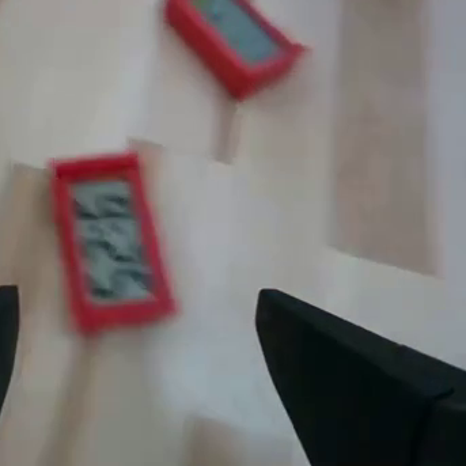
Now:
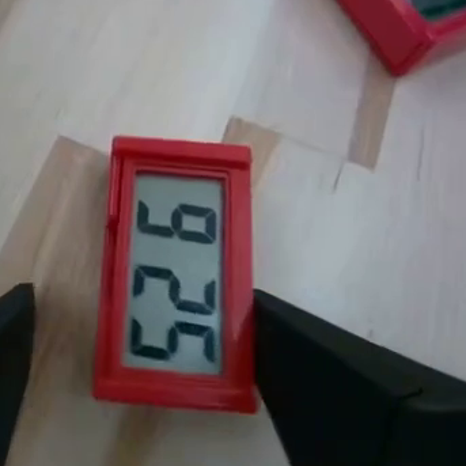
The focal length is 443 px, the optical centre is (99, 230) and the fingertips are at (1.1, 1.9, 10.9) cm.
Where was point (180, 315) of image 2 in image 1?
[117, 266]
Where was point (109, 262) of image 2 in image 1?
[63, 240]
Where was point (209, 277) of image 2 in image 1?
[131, 239]
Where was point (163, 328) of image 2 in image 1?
[107, 276]
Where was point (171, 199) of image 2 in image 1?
[96, 195]
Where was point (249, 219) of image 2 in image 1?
[149, 201]
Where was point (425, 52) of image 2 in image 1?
[250, 85]
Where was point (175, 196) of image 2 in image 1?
[98, 193]
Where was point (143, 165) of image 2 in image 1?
[73, 177]
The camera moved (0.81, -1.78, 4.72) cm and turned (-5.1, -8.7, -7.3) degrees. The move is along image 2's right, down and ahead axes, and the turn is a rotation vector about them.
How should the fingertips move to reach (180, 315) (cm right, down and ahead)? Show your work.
In image 1: (117, 266)
Lens distortion: small
Without the rotation = (117, 266) rotated by (5.1, 8.7, 7.3) degrees = (183, 233)
Shift in y = 233 − 315 = -82 px
Pixels from centre = 233 − 230 = 3 px
Depth = (focal length × move down − pixels from centre × move ahead) / shift = (443 × (-1.78) − 3 × 4.72) / (-82) = (-788.54 − 14.16) / (-82) = -802.7 / (-82) = 9.8 cm
Right of the camera = (x − centre x) × depth / focal length = (180 − 99) × 9.8 / 443 = 1.8 cm
Down from the camera = (y − centre y) × depth / focal length = (315 − 230) × 9.8 / 443 = 1.9 cm
Offset = (right, down, depth) − fingertips = (1.8, 1.9, 9.8) − (1.1, 1.9, 10.9) = (0.7, 0.0, -1.1) cm
Would closing now pinch that exact spot? yes
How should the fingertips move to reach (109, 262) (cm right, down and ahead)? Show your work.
In image 1: (63, 240)
Lens distortion: small
Without the rotation = (63, 240) rotated by (5.1, 8.7, 7.3) degrees = (132, 200)
Shift in y = 200 − 262 = -62 px
Pixels from centre = 200 − 230 = -30 px
Depth = (focal length × move down − pixels from centre × move ahead) / shift = (443 × (-1.78) − (-30) × 4.72) / (-62) = (-788.54 − (-141.6)) / (-62) = -646.94 / (-62) = 10.4 cm
Right of the camera = (x − centre x) × depth / focal length = (109 − 99) × 10.4 / 443 = 0.2 cm
Down from the camera = (y − centre y) × depth / focal length = (262 − 230) × 10.4 / 443 = 0.8 cm
Offset = (right, down, depth) − fingertips = (0.2, 0.8, 10.4) − (1.1, 1.9, 10.9) = (-0.9, -1.1, -0.5) cm
Would closing now pinch that exact spot? maybe
